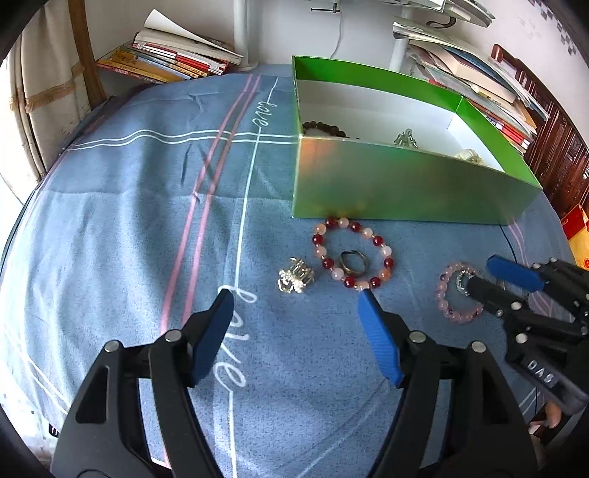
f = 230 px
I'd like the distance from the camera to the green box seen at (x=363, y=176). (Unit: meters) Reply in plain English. The camera sees the green box seen at (x=363, y=176) at a depth of 0.13 m.
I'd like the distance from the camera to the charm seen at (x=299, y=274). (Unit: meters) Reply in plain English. The camera sees the charm seen at (x=299, y=274) at a depth of 0.13 m.
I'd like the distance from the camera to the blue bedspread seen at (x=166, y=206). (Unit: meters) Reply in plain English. The camera sees the blue bedspread seen at (x=166, y=206) at a depth of 0.17 m.
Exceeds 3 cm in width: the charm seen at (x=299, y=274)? no
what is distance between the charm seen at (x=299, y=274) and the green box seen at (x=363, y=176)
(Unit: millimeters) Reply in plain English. The distance of the charm seen at (x=299, y=274) from the green box seen at (x=363, y=176) is about 71 mm.
